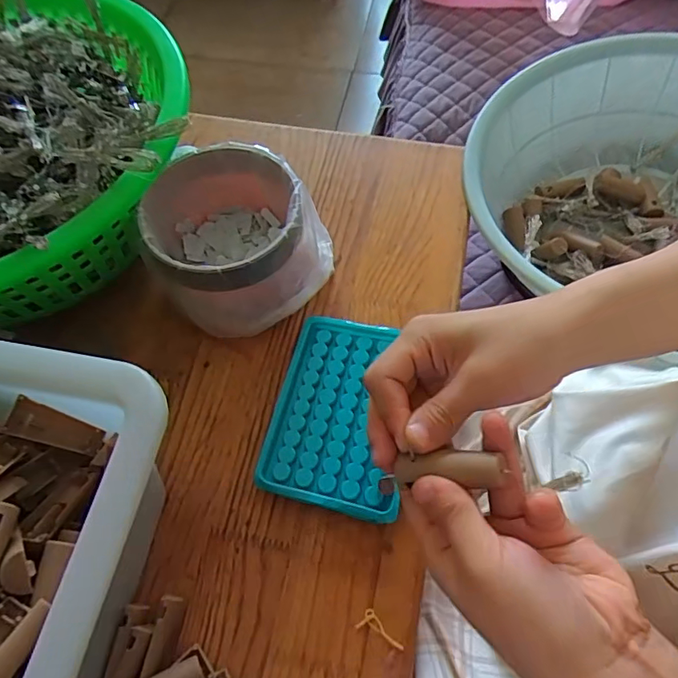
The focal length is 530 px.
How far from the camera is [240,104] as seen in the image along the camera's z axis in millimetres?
1311

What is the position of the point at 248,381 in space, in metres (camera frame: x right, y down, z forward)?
(-0.068, 0.032, 0.398)

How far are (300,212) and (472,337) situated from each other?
16.9 centimetres

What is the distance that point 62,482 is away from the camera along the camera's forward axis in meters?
0.288

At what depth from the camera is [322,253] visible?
1.379 feet

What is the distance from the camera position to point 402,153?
49.9 centimetres

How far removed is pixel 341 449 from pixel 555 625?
17.8 centimetres

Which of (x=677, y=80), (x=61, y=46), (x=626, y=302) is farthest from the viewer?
(x=677, y=80)

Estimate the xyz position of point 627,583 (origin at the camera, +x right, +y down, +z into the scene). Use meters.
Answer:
(0.119, 0.101, 0.218)

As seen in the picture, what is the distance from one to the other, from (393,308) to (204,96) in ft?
3.403

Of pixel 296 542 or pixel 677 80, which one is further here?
pixel 677 80

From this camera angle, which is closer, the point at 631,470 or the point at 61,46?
the point at 631,470

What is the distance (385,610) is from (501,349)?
182 mm

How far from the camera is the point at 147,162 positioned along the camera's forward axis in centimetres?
32.6

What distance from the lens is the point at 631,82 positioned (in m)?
0.540

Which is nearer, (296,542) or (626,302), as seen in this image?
(626,302)

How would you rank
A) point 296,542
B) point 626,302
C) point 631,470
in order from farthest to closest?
1. point 296,542
2. point 631,470
3. point 626,302

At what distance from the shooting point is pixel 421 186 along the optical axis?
47.6 cm

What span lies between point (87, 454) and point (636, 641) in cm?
27.7

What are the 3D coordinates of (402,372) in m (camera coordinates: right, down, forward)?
(0.031, 0.016, 0.257)

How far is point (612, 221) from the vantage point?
0.540m

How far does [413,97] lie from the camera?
2.286ft

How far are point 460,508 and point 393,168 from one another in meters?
0.345
